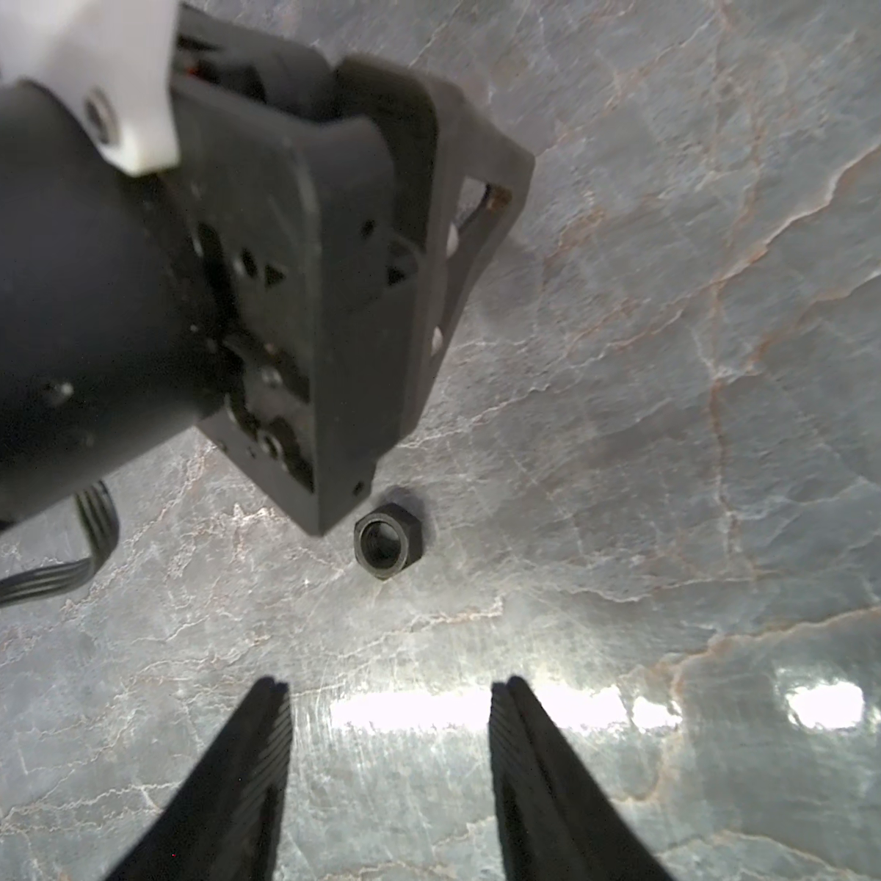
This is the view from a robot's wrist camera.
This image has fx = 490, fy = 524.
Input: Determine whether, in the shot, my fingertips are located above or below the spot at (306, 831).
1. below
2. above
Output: 2
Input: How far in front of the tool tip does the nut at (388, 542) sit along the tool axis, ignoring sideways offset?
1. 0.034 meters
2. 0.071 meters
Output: 2
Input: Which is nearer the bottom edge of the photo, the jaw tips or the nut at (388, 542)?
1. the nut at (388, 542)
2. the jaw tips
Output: 2
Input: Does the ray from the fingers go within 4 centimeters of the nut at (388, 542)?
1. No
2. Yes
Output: 2
